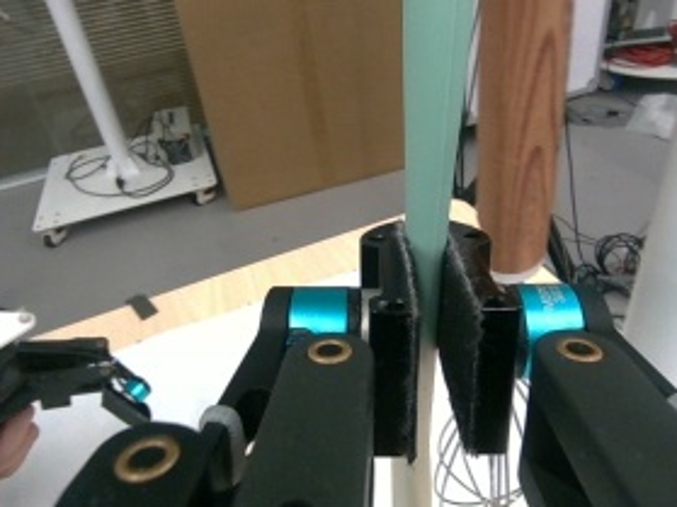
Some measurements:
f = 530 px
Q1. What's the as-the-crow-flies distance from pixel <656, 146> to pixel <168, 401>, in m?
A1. 2.22

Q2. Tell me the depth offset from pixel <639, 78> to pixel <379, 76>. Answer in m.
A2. -0.60

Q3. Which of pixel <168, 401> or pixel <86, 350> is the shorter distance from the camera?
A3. pixel <86, 350>

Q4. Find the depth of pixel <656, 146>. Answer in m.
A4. 2.08

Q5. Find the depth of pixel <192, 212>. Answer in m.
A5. 2.06

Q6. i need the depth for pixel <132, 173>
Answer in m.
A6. 2.17

